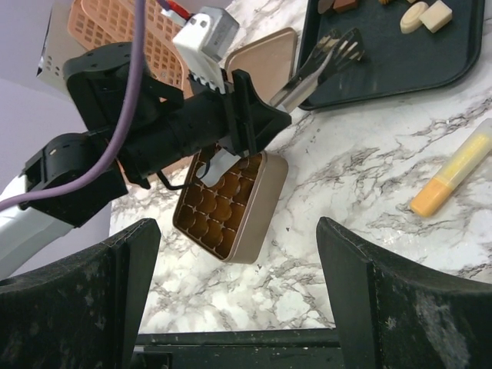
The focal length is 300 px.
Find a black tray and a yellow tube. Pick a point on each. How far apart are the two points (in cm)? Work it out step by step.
Black tray: pixel (419, 61), depth ≈ 37.3 cm
Yellow tube: pixel (477, 146), depth ≈ 30.1 cm
Gap across the image ≈ 11.8 cm
Depth gap = 37.3 - 30.1 = 7.2 cm
Distance = √(gap across the image² + depth gap²) = √(11.8² + 7.2²) = 13.8 cm
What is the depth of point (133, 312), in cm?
11.5
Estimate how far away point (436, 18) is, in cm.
35.5
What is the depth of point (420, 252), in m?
0.33
